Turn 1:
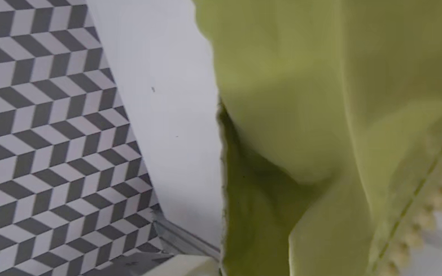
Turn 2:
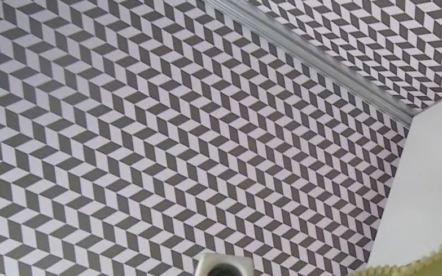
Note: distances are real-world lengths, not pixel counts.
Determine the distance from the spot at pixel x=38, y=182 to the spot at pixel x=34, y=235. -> 4 in
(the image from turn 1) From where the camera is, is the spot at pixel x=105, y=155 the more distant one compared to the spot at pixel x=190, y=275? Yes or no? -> Yes
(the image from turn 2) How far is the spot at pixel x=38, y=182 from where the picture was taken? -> 31 in
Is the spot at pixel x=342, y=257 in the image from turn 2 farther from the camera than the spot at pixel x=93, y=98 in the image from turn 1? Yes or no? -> Yes
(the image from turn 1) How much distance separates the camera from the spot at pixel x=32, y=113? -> 24 in
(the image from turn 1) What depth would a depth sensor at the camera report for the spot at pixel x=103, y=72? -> 25 in
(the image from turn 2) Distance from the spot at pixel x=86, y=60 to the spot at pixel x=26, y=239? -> 13 in
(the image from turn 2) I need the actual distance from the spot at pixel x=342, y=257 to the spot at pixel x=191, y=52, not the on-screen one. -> 21 in
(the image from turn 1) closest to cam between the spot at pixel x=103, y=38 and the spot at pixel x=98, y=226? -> The spot at pixel x=103, y=38
